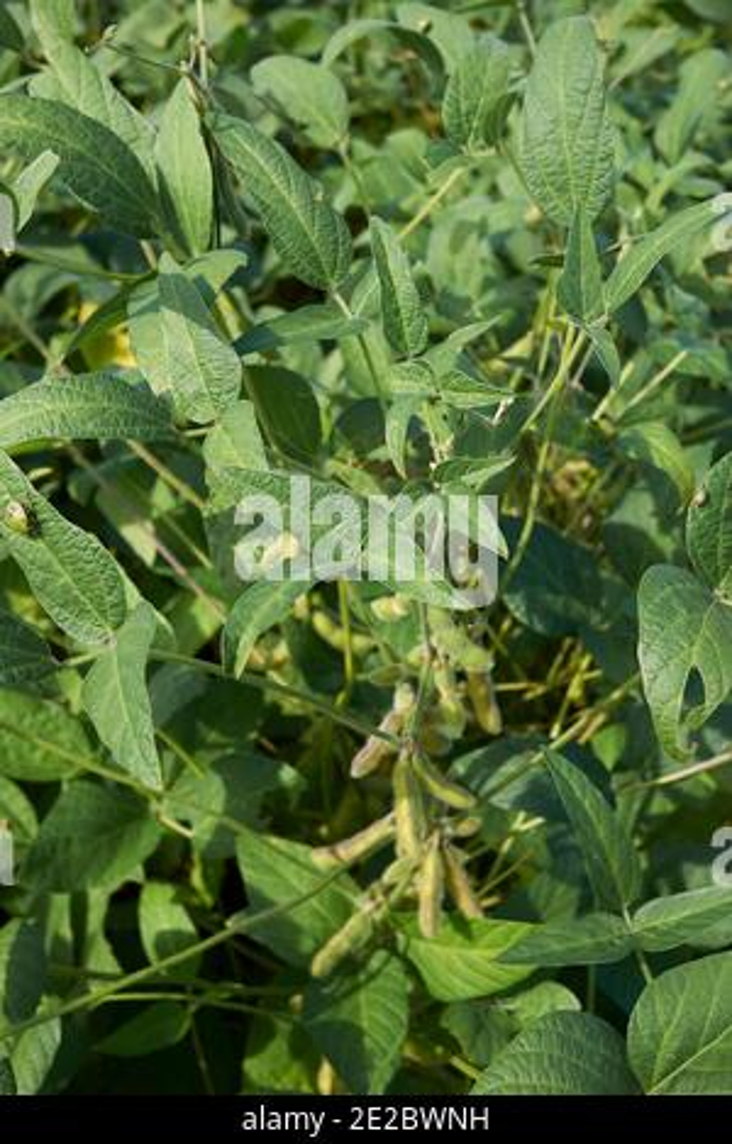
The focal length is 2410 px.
What distance separates the young pod located at <430, 889> from the camera? Reply in plain English.
The depth of the young pod located at <430, 889> is 1041 millimeters.
What's the camera depth reading for the green leaf located at <567, 125>? Reply in plain English.
The distance from the camera to the green leaf located at <567, 125> is 985 millimeters.
distance the green leaf located at <567, 125> and the plant stem located at <433, 203>
Reply in plain English.
The actual distance between the green leaf located at <567, 125> and the plant stem located at <433, 203> is close to 194 millimeters.
